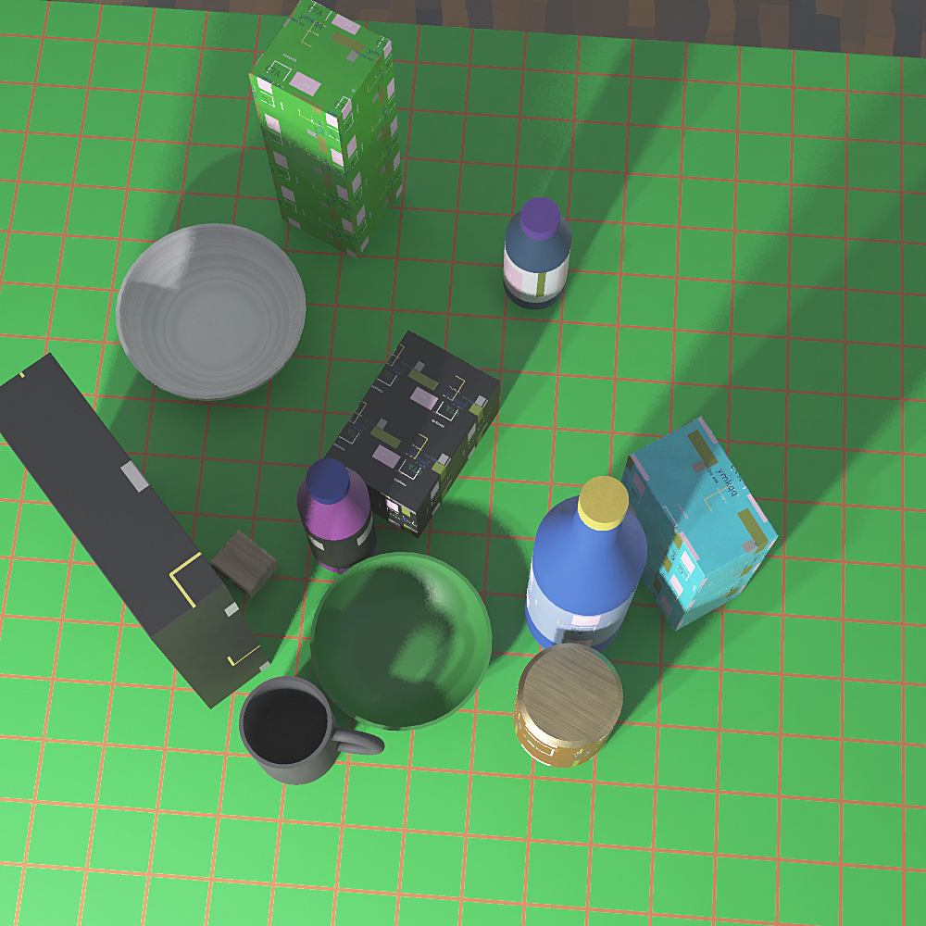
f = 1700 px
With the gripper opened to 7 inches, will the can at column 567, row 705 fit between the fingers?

Yep

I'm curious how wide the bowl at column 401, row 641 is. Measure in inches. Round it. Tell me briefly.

Around 5 inches across.

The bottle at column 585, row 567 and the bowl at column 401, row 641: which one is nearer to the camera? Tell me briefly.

The bottle is in front.

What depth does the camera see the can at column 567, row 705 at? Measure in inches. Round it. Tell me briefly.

That's 47 inches.

